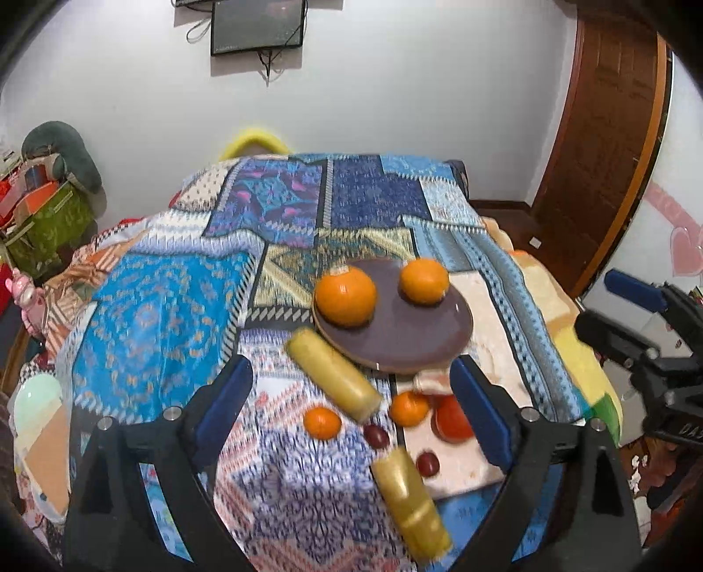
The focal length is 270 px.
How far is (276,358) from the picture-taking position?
265 mm

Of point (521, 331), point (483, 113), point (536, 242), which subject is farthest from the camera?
point (536, 242)

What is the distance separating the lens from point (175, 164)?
3.355 ft

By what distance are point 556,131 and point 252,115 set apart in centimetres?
209.9

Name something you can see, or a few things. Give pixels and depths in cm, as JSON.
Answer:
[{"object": "bed", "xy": [167, 308], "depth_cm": 25.8}, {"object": "yellow banana", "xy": [334, 374], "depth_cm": 23.3}]

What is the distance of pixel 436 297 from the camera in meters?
0.322

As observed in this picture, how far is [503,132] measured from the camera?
4.609 ft

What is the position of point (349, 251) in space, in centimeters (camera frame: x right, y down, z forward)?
(-0.4, -4.9, 41.8)

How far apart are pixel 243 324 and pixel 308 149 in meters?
1.185

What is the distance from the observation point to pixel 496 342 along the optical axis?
305 mm

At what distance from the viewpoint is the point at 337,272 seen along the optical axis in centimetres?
28.5

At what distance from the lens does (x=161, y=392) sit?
0.205 metres

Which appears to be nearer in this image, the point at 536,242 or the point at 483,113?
the point at 483,113

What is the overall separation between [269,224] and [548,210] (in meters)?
2.170

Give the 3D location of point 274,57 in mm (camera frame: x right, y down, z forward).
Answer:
(-340, -992, 838)

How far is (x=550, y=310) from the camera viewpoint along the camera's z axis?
1.148 feet

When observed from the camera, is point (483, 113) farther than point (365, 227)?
Yes

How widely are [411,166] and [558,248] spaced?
174.3 cm
